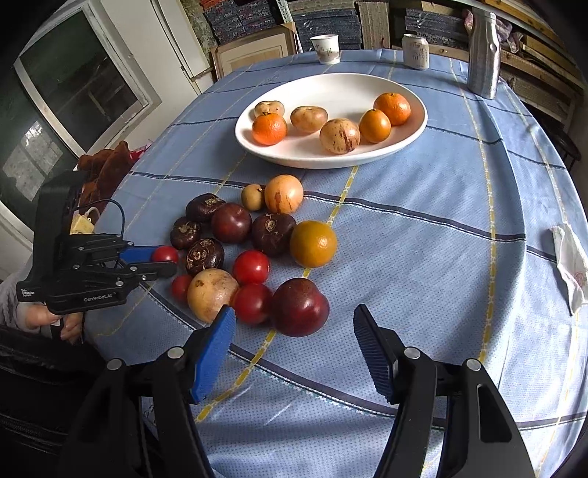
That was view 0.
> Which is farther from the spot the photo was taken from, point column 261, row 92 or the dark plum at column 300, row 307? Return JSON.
{"answer": "point column 261, row 92"}
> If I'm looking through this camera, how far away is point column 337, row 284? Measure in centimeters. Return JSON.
{"answer_cm": 17}
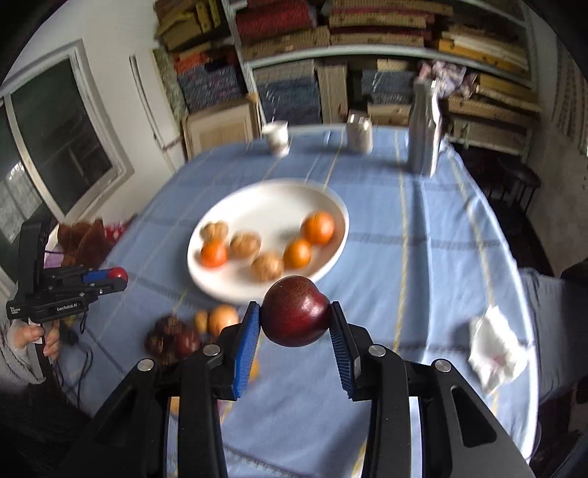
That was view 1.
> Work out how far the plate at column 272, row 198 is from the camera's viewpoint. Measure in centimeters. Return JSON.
{"answer_cm": 42}
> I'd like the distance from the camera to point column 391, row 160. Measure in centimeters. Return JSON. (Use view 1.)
{"answer_cm": 48}
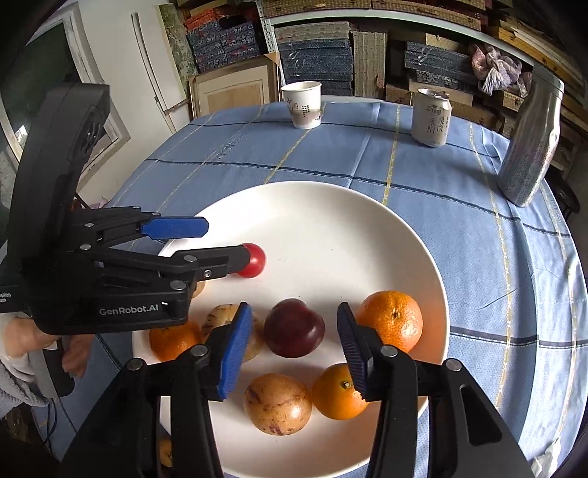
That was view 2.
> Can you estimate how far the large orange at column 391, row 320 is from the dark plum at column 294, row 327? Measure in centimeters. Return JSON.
{"answer_cm": 6}
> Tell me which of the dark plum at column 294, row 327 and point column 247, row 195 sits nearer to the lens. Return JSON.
{"answer": "dark plum at column 294, row 327"}
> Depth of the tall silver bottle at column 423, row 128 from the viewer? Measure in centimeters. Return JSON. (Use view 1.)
{"answer_cm": 35}
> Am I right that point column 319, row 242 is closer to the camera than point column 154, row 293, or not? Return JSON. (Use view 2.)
{"answer": false}
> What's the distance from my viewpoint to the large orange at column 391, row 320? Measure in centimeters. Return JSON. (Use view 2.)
{"answer_cm": 12}
